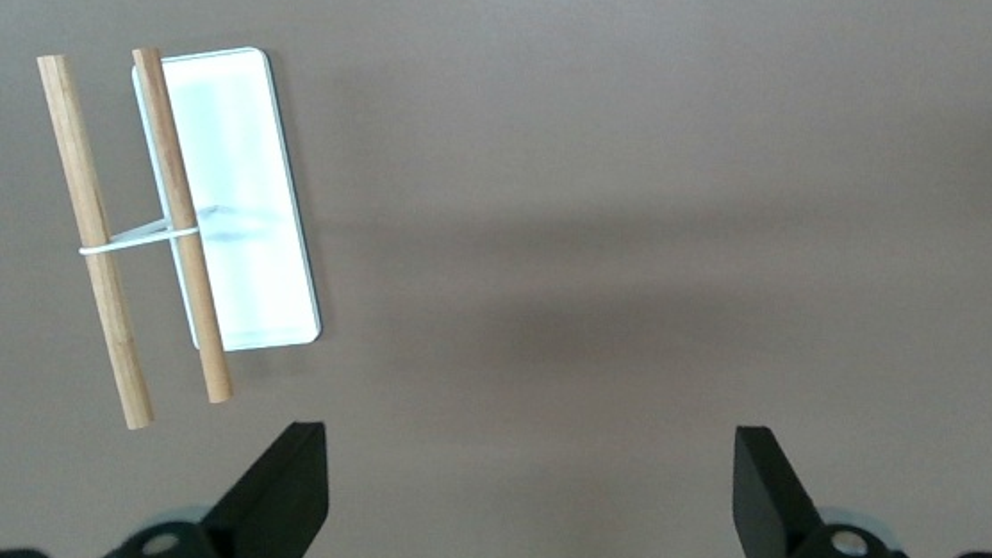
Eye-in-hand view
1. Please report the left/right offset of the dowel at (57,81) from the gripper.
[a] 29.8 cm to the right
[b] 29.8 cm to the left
[b] 29.8 cm to the left
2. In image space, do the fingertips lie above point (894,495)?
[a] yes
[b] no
[a] yes
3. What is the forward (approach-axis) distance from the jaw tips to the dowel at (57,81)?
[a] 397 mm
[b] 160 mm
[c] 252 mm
[c] 252 mm
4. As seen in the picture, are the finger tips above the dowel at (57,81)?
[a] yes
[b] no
[b] no
